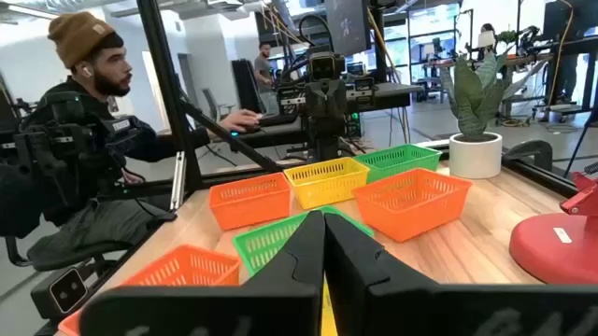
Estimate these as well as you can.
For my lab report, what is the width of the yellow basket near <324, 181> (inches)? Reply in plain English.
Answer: To fit around the yellow basket near <324, 181>, the fingers should spread 5.7 in.
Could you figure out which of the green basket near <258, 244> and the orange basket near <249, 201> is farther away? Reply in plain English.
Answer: Out of the green basket near <258, 244> and the orange basket near <249, 201>, the one further from the camera is the orange basket.
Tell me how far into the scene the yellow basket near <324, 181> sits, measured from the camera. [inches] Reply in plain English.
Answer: Relative to the camera, the yellow basket near <324, 181> sits at a depth of 22.4 in.
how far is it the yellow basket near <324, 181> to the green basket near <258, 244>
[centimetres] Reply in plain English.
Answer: The yellow basket near <324, 181> and the green basket near <258, 244> are 20.7 cm apart.
